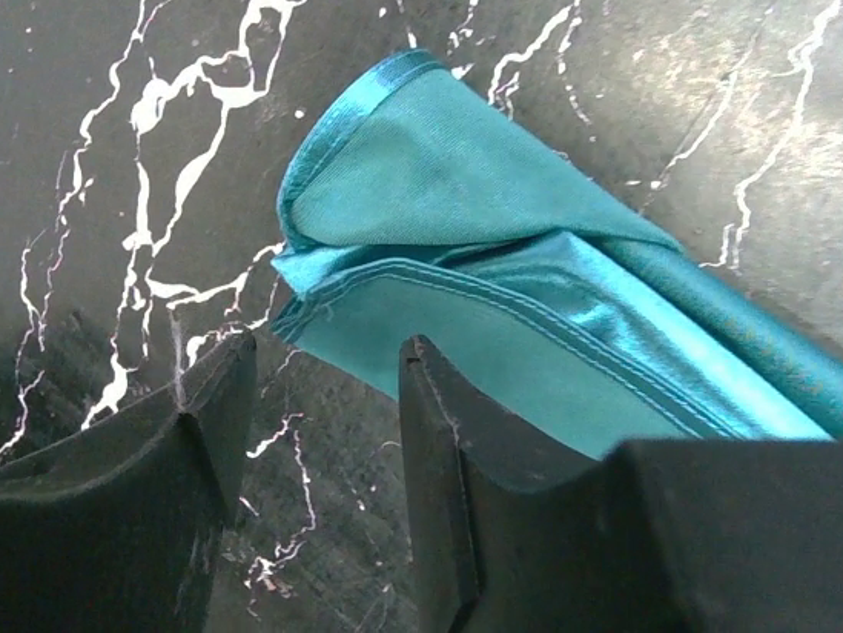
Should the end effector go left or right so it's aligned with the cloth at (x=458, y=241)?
Right.

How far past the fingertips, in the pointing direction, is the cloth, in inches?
1.1 inches.

